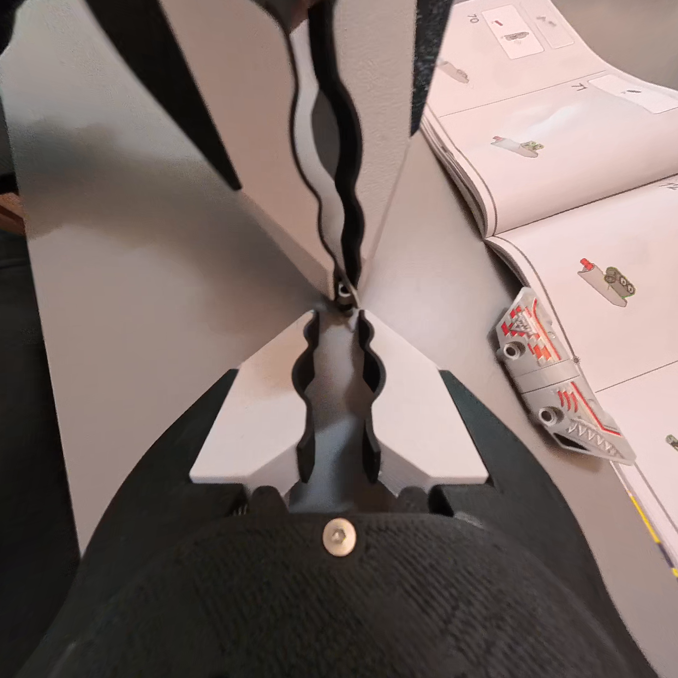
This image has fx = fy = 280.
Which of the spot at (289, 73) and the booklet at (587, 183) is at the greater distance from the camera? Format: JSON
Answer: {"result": "booklet at (587, 183)"}
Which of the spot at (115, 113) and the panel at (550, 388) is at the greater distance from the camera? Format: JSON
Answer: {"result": "spot at (115, 113)"}
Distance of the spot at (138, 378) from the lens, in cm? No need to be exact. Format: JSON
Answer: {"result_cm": 15}
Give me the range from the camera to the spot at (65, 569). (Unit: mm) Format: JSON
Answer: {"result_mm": 133}
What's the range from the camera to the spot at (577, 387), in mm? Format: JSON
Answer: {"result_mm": 125}
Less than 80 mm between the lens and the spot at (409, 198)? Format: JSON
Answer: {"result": false}
